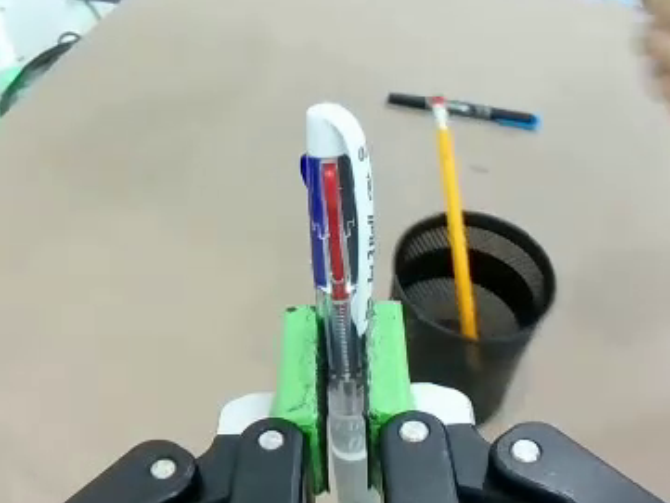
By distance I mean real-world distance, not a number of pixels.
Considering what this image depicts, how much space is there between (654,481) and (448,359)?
15.4 cm

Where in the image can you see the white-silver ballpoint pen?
(338,205)

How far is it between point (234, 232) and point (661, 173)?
35.2 cm

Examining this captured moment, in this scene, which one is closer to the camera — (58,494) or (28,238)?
(58,494)

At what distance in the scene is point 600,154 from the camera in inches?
20.90

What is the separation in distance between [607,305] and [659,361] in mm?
53

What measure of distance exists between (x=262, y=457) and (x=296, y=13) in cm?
61.9

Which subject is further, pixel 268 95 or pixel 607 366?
pixel 268 95

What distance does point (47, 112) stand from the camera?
1.749 ft

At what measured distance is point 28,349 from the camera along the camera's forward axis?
0.383 m

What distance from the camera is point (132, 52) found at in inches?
23.46

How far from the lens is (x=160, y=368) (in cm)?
38.3

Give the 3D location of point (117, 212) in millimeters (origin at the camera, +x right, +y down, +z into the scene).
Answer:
(-154, -26, 462)

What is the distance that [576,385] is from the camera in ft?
1.269

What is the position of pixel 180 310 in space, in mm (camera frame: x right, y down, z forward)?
(-96, 38, 411)

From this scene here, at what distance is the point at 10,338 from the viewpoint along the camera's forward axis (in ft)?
1.269

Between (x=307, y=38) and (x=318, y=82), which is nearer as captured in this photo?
(x=318, y=82)

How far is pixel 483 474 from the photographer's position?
9.7cm
